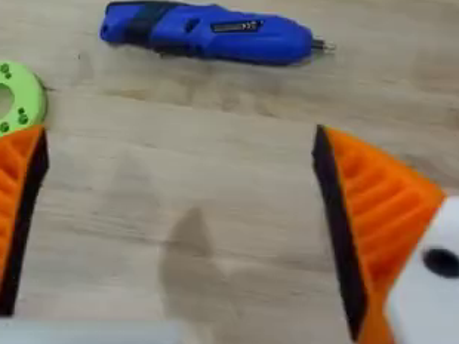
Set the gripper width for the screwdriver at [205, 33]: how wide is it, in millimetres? 52 millimetres
